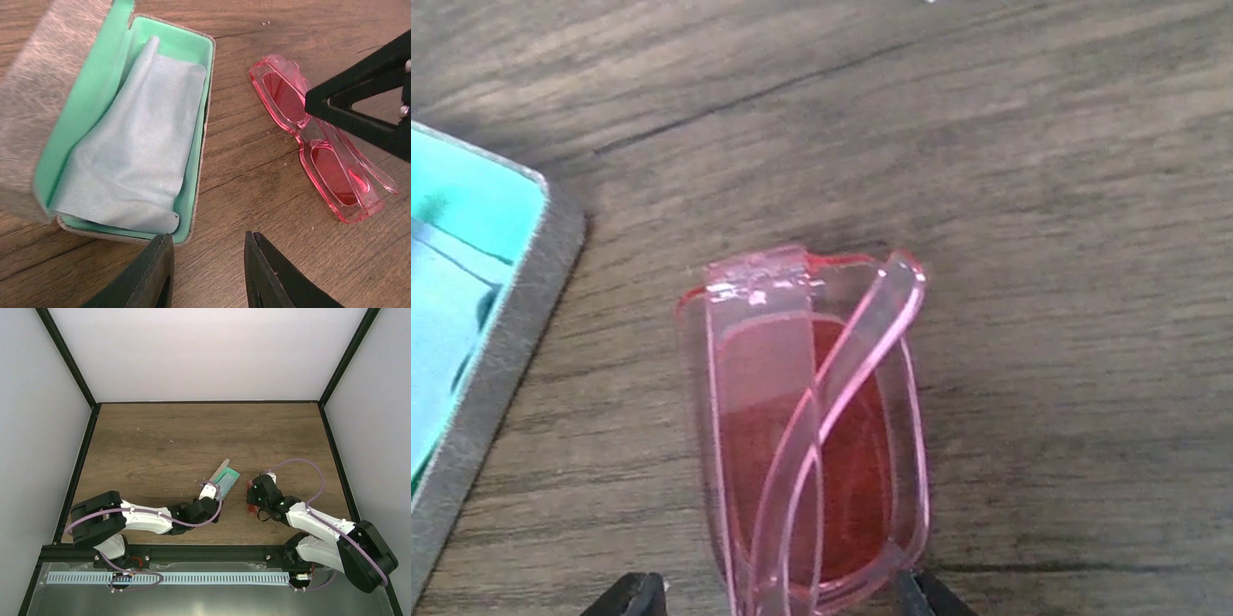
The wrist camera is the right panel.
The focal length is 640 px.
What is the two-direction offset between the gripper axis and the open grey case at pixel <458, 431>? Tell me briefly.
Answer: Approximately 6.9cm left and 0.3cm up.
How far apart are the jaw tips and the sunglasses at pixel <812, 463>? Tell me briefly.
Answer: The sunglasses at pixel <812, 463> is 3.0cm away.
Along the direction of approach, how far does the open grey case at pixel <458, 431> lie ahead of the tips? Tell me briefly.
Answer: Something like 4.8cm.
